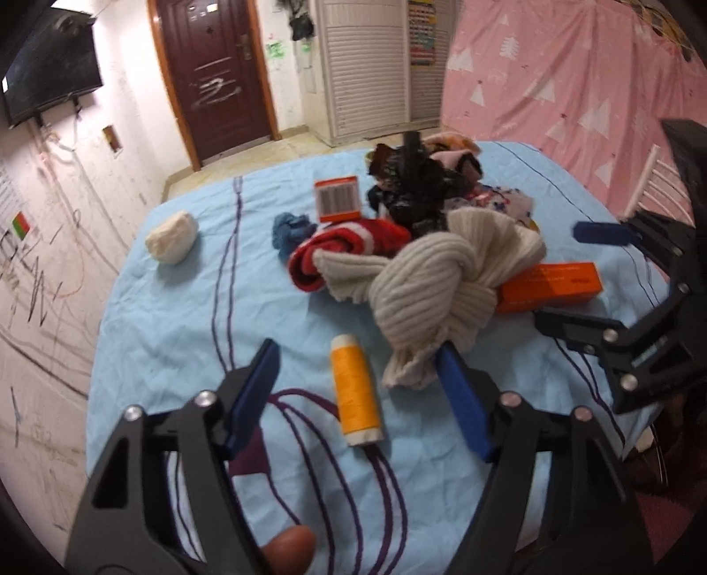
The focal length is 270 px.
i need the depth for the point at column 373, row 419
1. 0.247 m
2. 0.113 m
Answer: 2
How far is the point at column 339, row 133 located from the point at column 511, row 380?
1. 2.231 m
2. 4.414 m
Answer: 1
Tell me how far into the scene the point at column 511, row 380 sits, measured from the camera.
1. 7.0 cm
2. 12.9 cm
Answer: 2
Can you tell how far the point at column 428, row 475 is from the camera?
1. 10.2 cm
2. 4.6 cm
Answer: 1
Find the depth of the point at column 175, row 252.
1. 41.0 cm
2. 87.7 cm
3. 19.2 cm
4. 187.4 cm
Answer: 3
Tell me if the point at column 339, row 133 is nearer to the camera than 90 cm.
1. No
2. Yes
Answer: 1
